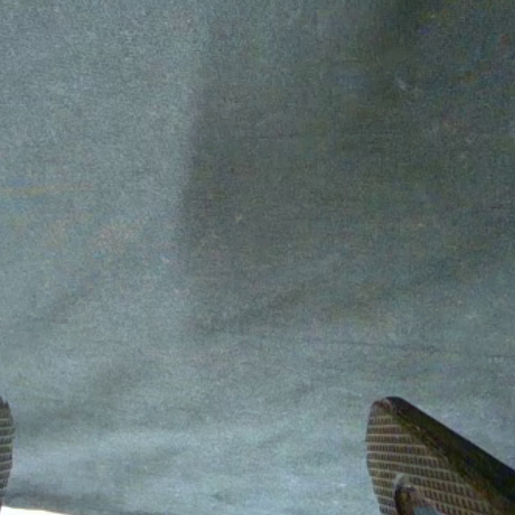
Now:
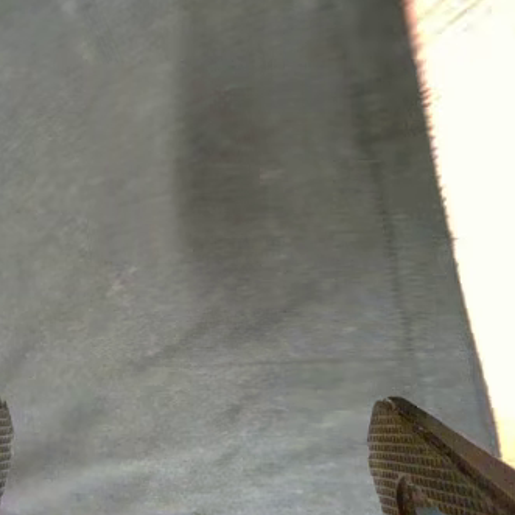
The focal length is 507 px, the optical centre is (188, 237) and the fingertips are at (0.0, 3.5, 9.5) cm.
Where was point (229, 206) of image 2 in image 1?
[377, 159]
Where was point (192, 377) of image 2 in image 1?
[266, 349]
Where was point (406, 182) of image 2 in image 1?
out of view
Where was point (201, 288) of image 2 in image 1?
[311, 250]
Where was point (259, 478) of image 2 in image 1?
[302, 466]
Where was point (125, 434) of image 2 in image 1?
[167, 402]
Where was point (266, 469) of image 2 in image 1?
[314, 457]
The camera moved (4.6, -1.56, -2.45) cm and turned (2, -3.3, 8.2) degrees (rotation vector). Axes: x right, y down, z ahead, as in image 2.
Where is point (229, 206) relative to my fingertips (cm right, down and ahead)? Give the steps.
Match in image 1: (377, 159)
Lens distortion: small
With the camera's turn undone = (377, 159) rotated by (-2, 3.3, -8.2) degrees = (398, 147)
Parallax in x = 398 - 229 = 169 px
Pixels from centre = 398 - 188 = 210 px
Depth = (focal length · move right - pixels from centre · move ahead) / parallax = (507 · 4.6 - 210 · (-2.45)) / 169 = (2332.2 - (-514.5)) / 169 = 2846.7 / 169 = 16.8 cm
Right of the camera = (x - centre x) · depth / focal length = (229 - 188) · 16.8 / 507 = 1.4 cm
Down from the camera = (y - centre y) · depth / focal length = (206 - 237) · 16.8 / 507 = -1.0 cm
From the fingertips = (right, down, depth) - fingertips = (1.4, -1.0, 16.8) - (0.0, 3.5, 9.5) = (1.4, -4.5, 7.3) cm
Is that point where the fingertips would close? no
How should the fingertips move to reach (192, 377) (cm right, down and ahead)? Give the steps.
Match in image 1: (266, 349)
Lens distortion: small
With the camera's turn undone = (266, 349) rotated by (-2, 3.3, -8.2) degrees = (314, 354)
Parallax in x = 314 - 192 = 122 px
Pixels from centre = 314 - 188 = 126 px
Depth = (focal length · move right - pixels from centre · move ahead) / parallax = (507 · 4.6 - 126 · (-2.45)) / 122 = (2332.2 - (-308.7)) / 122 = 2640.9 / 122 = 21.6 cm
Right of the camera = (x - centre x) · depth / focal length = (192 - 188) · 21.6 / 507 = 0.2 cm
Down from the camera = (y - centre y) · depth / focal length = (377 - 237) · 21.6 / 507 = 6.0 cm
From the fingertips = (right, down, depth) - fingertips = (0.2, 6.0, 21.6) - (0.0, 3.5, 9.5) = (0.2, 2.5, 12.1) cm
Is that point where the fingertips would close? no
